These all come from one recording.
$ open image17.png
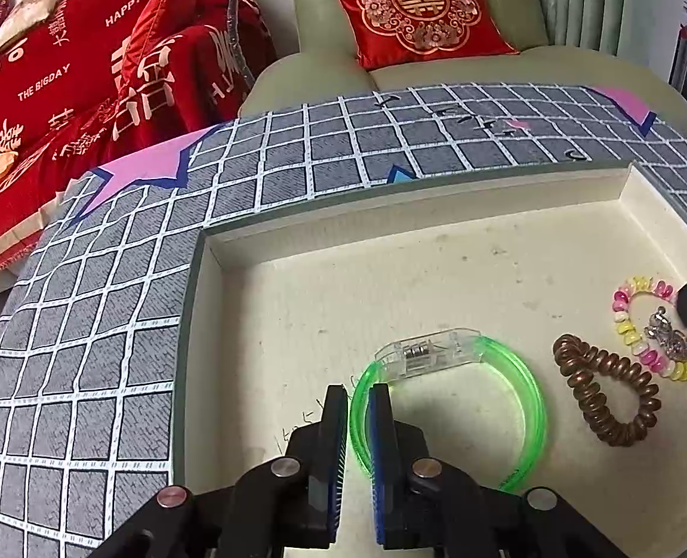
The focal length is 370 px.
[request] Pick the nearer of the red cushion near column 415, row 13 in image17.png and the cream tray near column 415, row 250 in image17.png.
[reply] Out of the red cushion near column 415, row 13 in image17.png and the cream tray near column 415, row 250 in image17.png, closest to the camera is the cream tray.
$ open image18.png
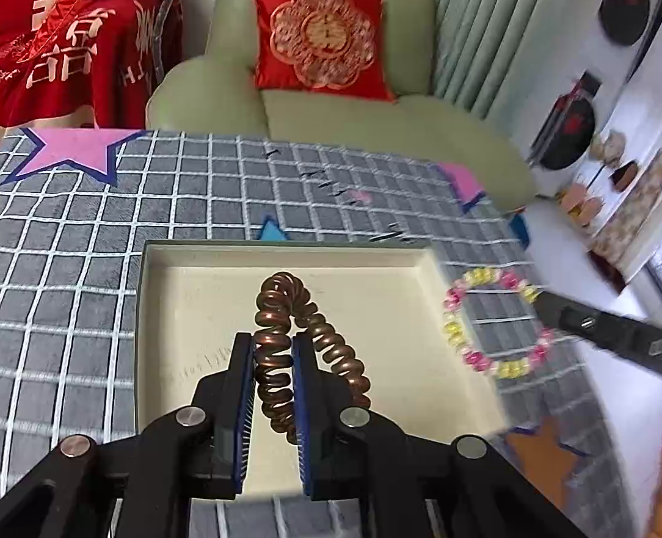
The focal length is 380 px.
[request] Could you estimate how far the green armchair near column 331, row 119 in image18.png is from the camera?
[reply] The green armchair near column 331, row 119 in image18.png is at a depth of 851 mm.
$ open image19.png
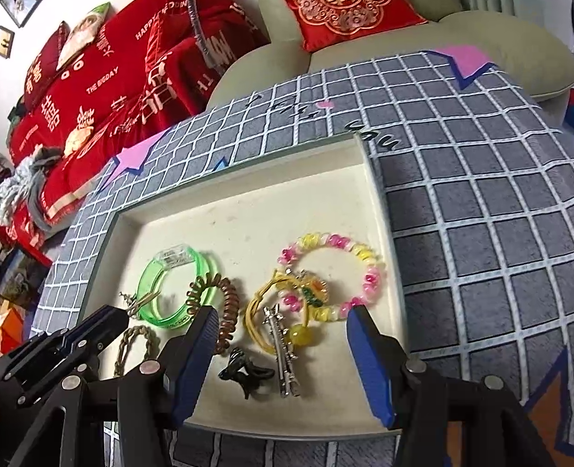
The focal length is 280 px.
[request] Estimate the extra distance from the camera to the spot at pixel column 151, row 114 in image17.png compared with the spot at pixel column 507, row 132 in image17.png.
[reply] Behind the spot at pixel column 507, row 132 in image17.png, at a greater camera distance, sits the spot at pixel column 151, row 114 in image17.png, by 363 mm.
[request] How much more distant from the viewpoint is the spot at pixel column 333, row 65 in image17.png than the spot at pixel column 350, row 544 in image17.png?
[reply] With the spot at pixel column 350, row 544 in image17.png set to zero depth, the spot at pixel column 333, row 65 in image17.png sits at 551 mm.
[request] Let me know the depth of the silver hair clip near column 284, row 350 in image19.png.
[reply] Along the camera's viewing axis, the silver hair clip near column 284, row 350 in image19.png is 162 mm out.
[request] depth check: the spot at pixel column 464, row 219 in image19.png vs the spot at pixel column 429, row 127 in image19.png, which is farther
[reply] Of the spot at pixel column 464, row 219 in image19.png and the spot at pixel column 429, row 127 in image19.png, the more remote from the camera is the spot at pixel column 429, row 127 in image19.png.
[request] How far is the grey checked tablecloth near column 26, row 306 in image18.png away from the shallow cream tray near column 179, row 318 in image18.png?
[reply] Going straight from the grey checked tablecloth near column 26, row 306 in image18.png to the shallow cream tray near column 179, row 318 in image18.png covers 139 mm.
